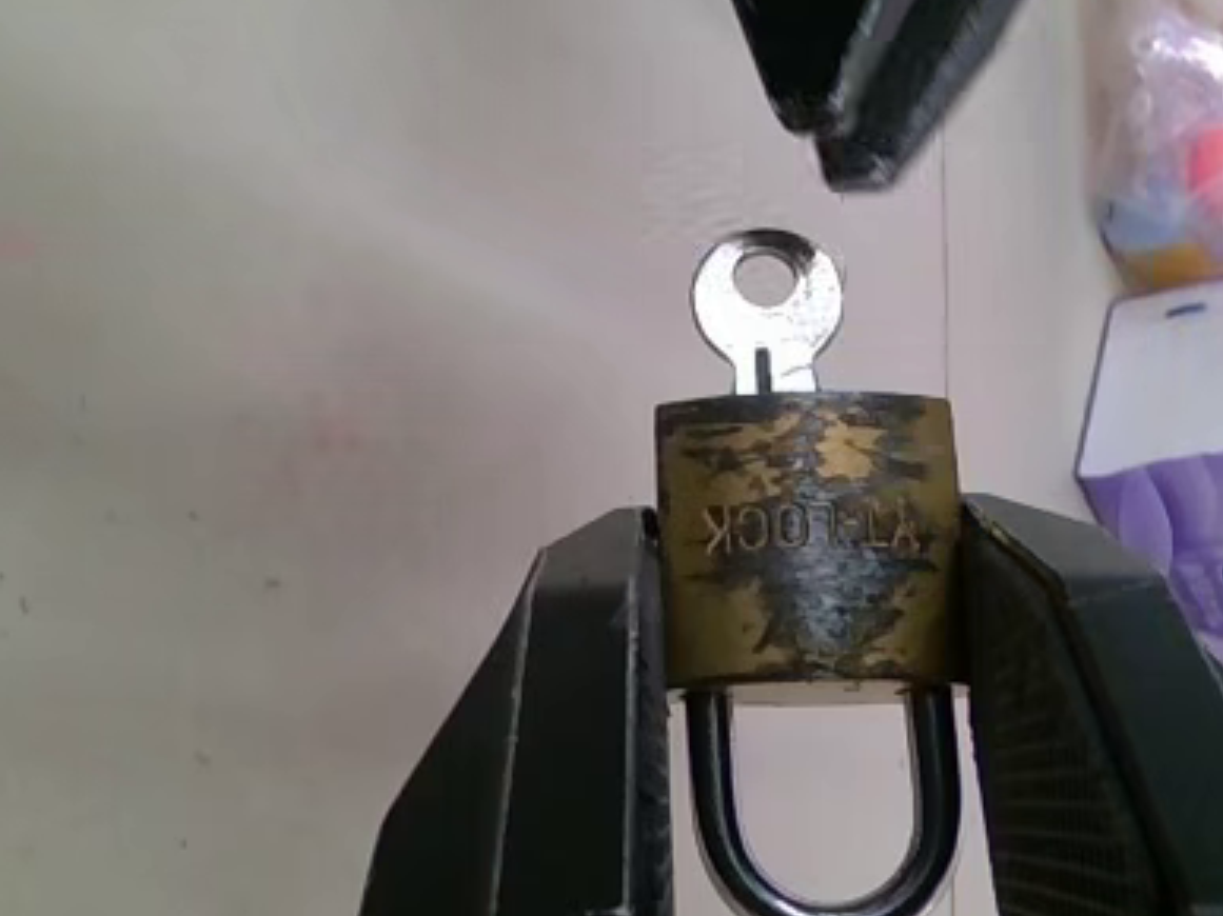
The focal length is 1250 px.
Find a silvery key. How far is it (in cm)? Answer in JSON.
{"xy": [763, 307], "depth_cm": 10.1}
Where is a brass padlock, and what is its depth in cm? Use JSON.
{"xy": [801, 538], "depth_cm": 9.1}
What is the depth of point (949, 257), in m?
0.334
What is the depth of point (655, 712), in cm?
7.9
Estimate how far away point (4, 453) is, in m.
0.140
